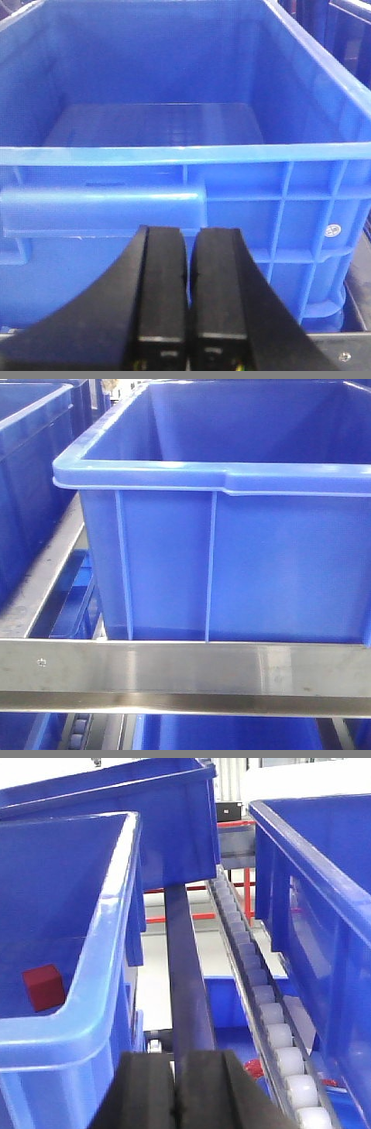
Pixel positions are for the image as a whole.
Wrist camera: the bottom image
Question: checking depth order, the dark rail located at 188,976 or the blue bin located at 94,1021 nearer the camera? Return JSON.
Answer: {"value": "blue bin"}

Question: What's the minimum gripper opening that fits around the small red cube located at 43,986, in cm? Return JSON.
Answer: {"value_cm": 3.8}

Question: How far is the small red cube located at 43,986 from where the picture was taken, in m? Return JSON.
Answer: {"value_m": 0.486}

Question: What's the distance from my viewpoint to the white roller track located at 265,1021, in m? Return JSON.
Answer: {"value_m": 0.462}

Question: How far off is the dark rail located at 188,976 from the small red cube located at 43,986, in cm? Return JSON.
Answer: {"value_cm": 15.8}

